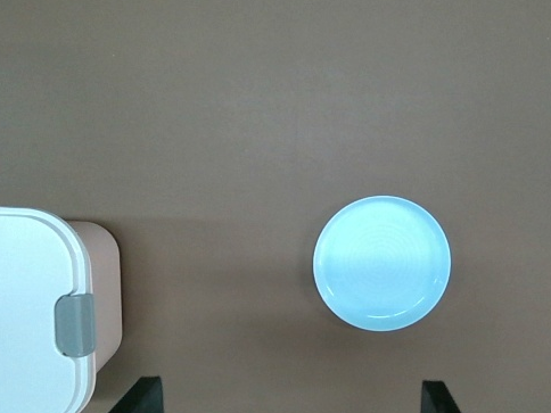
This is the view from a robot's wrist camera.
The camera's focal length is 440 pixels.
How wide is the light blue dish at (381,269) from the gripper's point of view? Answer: 7.3 in
